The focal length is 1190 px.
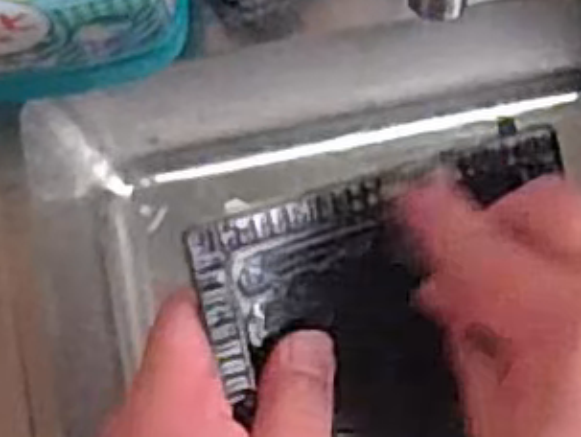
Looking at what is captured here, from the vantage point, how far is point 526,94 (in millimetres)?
804

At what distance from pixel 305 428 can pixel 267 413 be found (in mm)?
12

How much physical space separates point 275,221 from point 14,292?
0.267m

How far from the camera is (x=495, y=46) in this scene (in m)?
0.715

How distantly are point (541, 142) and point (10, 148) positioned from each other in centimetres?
28.7

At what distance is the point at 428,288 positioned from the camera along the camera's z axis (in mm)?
350

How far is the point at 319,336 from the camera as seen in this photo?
365mm

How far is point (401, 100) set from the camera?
0.752 m

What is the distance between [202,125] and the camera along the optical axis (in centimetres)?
72.3

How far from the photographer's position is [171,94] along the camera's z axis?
0.664m

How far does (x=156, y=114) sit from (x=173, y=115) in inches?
0.51

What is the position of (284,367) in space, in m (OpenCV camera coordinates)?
(-0.001, 0.044, 0.359)

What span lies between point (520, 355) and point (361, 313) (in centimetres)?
10.6

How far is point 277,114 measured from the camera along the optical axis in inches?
28.92

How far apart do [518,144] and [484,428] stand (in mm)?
104

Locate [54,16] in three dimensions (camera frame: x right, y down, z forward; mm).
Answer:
(-93, -80, 475)

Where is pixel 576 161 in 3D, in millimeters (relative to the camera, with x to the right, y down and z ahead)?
(191, -38, 784)

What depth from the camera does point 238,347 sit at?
0.352 m
